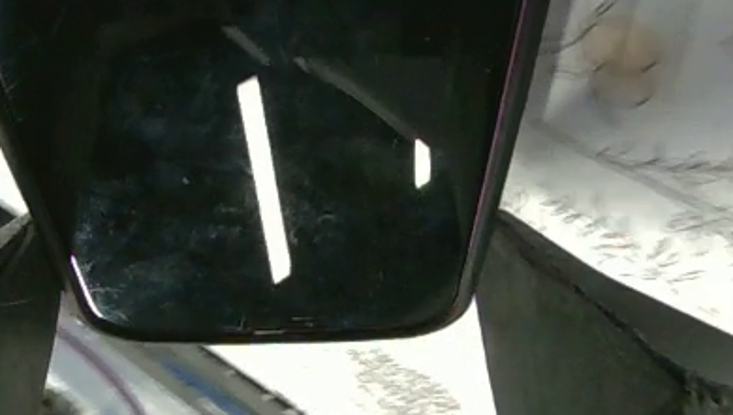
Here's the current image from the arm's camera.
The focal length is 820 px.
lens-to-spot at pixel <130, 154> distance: 11.5cm.
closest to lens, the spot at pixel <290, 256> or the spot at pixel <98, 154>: The spot at pixel <98, 154>.
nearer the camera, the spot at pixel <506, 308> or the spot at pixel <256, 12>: The spot at pixel <256, 12>.
